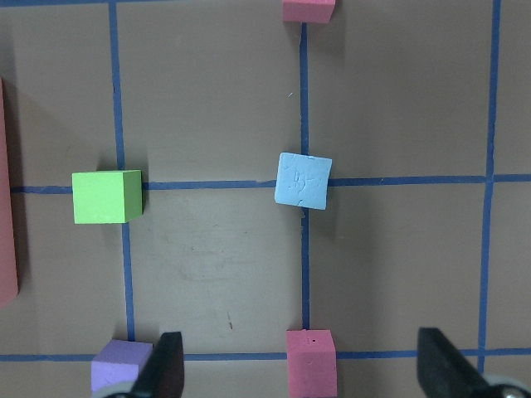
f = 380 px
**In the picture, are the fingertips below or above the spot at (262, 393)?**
above

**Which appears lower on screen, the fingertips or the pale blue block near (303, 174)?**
the fingertips

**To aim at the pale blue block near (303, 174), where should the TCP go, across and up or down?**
right by 2.6 centimetres / up by 5.5 centimetres

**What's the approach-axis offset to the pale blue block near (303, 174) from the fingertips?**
29.2 centimetres

